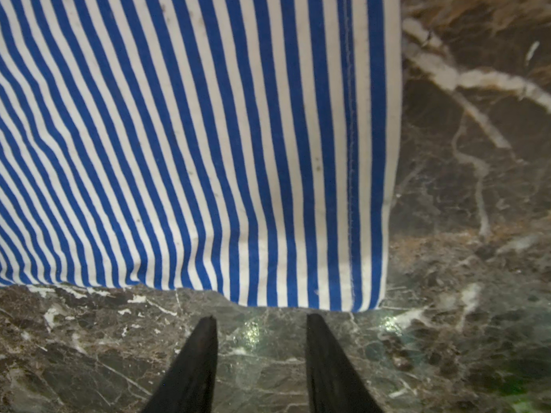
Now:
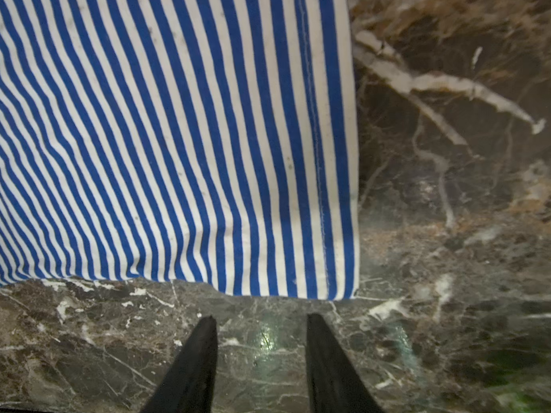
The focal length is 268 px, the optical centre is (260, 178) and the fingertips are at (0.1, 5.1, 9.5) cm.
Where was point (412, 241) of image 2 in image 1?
[441, 248]
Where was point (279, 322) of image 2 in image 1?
[292, 332]
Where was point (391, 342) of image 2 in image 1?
[409, 352]
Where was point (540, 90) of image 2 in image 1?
out of view
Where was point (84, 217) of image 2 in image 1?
[77, 219]
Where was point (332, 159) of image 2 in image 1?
[368, 161]
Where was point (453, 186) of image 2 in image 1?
[491, 192]
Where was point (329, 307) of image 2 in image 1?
[347, 316]
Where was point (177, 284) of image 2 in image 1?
[181, 291]
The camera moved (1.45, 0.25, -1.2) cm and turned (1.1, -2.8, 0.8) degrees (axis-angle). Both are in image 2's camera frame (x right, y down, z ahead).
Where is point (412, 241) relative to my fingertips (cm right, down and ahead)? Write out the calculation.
Match in image 1: (441, 248)
Lens distortion: small
With the camera's turn undone = (441, 248) rotated by (-1.1, 2.8, -0.8) degrees = (463, 253)
Shift in x = 463 - 412 = 51 px
Pixels from centre = 463 - 260 = 203 px
Depth = (focal length * move right - pixels from centre * move ahead) / shift = (268 * 1.45 - 203 * (-1.2)) / 51 = (388.6 - (-243.6)) / 51 = 632.2 / 51 = 12.4 cm
Right of the camera ≈ 7.0 cm
Down from the camera ≈ 2.7 cm
From the fingertips = (right, down, depth) - fingertips = (7.0, 2.7, 12.4) - (0.1, 5.1, 9.5) = (6.9, -2.4, 2.9) cm
Between the fingers? no
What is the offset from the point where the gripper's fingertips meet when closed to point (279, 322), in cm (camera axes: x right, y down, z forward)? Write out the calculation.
Match in image 1: (292, 332)
Lens distortion: small
With the camera's turn undone = (292, 332) rotated by (-1.1, 2.8, -0.8) degrees = (308, 340)
Shift in x = 308 - 279 = 29 px
Pixels from centre = 308 - 260 = 48 px
Depth = (focal length * move right - pixels from centre * move ahead) / shift = (268 * 1.45 - 48 * (-1.2)) / 29 = (388.6 - (-57.6)) / 29 = 446.2 / 29 = 15.4 cm
Right of the camera ≈ 1.1 cm
Down from the camera ≈ 7.8 cm
From the fingertips = (right, down, depth) - fingertips = (1.1, 7.8, 15.4) - (0.1, 5.1, 9.5) = (1.0, 2.7, 5.9) cm
Between the fingers? no
